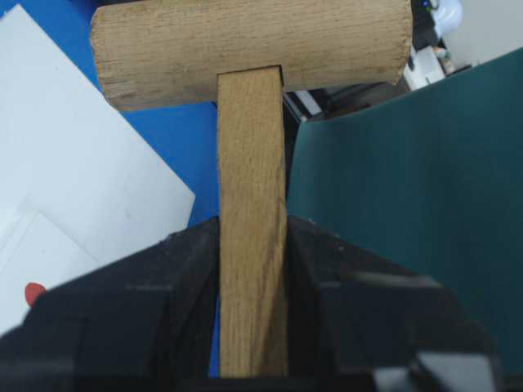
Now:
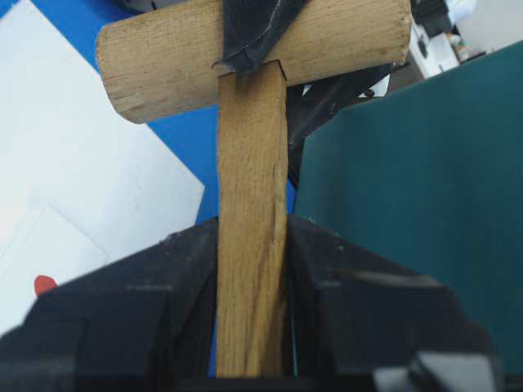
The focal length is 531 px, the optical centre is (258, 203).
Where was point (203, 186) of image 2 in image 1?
[192, 193]
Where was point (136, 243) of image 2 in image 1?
[124, 250]
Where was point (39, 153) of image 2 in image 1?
[28, 158]
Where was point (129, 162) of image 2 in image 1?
[118, 167]
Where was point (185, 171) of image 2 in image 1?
[174, 178]
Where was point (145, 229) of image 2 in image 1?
[133, 236]
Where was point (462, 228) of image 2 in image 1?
[448, 238]
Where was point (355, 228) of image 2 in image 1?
[343, 236]
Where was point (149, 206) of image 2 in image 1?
[137, 212]
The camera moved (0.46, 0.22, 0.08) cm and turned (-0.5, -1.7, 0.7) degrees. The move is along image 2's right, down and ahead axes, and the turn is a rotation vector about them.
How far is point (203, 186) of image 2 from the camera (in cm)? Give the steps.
Same point in image 1: (192, 193)
Lens distortion: small
Corrected for the turn = (192, 193) rotated by (0.5, 1.7, -0.7) degrees = (208, 189)
Parallax in x = 208 - 203 = 5 px, too small to triangulate
Estimated depth ≈ 53.2 cm
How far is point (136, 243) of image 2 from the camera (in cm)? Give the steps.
Same point in image 1: (124, 250)
Lens distortion: small
Corrected for the turn = (124, 250) rotated by (0.5, 1.7, -0.7) degrees = (141, 247)
Parallax in x = 141 - 136 = 5 px, too small to triangulate
Estimated depth ≈ 42.1 cm
